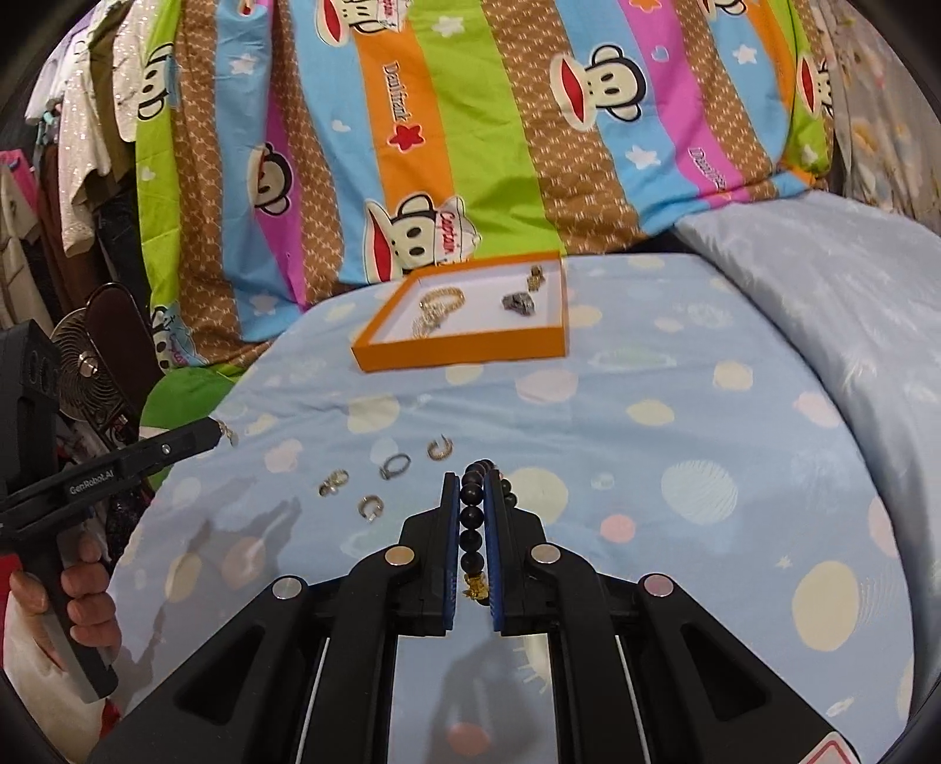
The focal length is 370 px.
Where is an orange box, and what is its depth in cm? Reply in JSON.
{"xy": [481, 332], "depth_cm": 31.4}
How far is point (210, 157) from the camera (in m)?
0.452
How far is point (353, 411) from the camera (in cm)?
32.7
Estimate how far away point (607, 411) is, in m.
0.251
